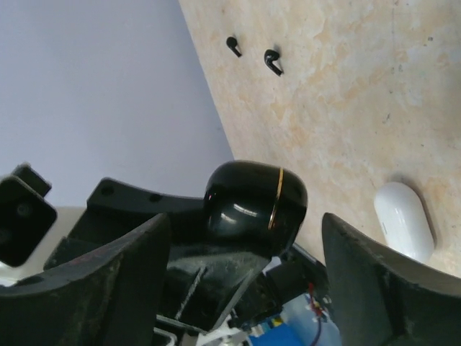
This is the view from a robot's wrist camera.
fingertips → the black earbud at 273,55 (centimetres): 25
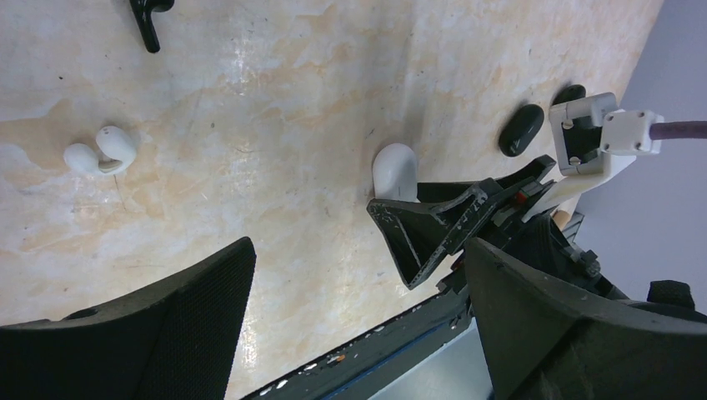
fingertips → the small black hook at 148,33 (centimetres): 13
